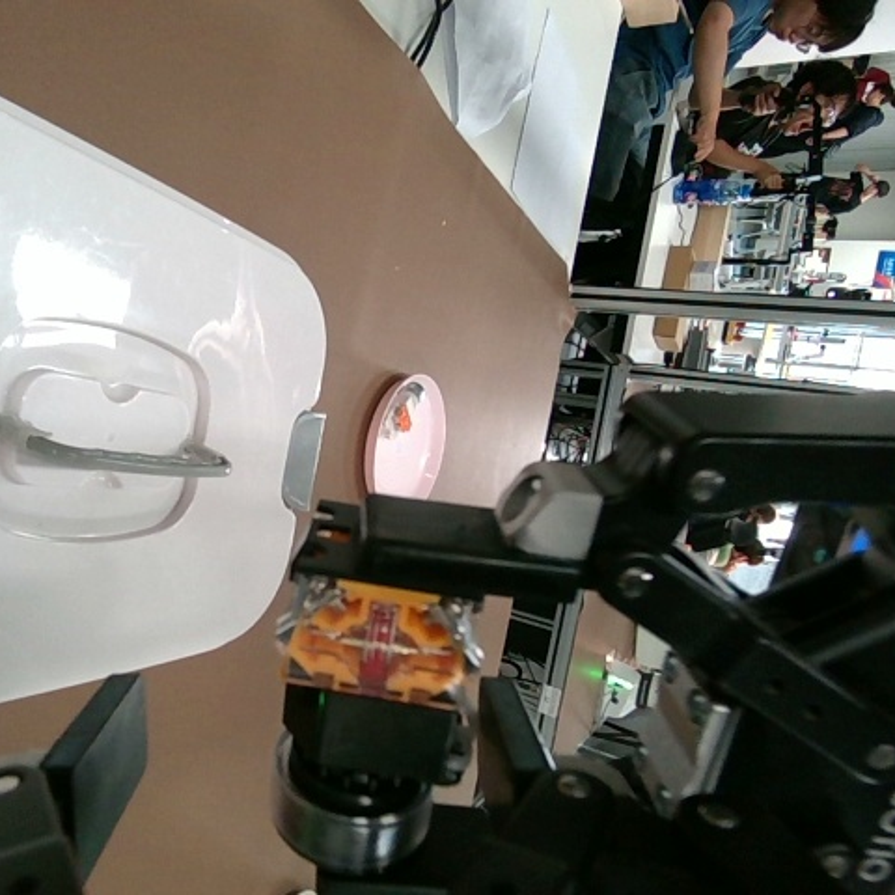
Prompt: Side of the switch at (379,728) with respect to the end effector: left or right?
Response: Should be right.

